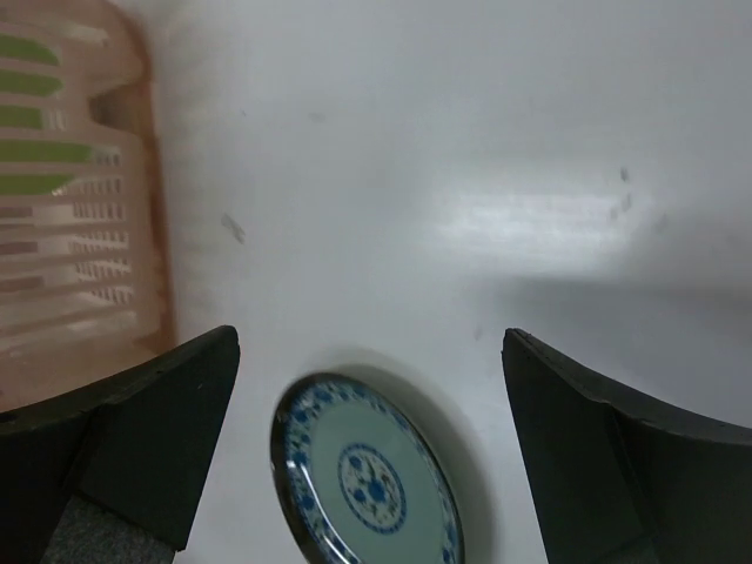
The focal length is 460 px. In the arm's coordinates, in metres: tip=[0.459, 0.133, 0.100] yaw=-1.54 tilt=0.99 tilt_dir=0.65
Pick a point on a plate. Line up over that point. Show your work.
Plate: at (364, 492)
Going straight down, the gripper lands at: (486, 307)
Gap right in the image ~ -0.078 m
Gap up in the image ~ -0.122 m
Image right, in the arm's axes = (cos(yaw), sin(yaw)) = (cos(-1.54), sin(-1.54)) = (0.031, -1.000)
Image up, in the arm's axes = (-sin(yaw), cos(yaw)) = (1.000, 0.031)
Move = gap right * image right + gap up * image up = -0.078 * (0.031, -1.000) + (-0.122) * (1.000, 0.031) = (-0.124, 0.074) m
Target = tip + move = (0.459, 0.133) + (-0.124, 0.074) = (0.335, 0.207) m
Distance to move = sqrt((-0.124)**2 + 0.074**2) = 0.144 m
Already lined up (within 0.02 m)? 0.144 >= 0.02, so no
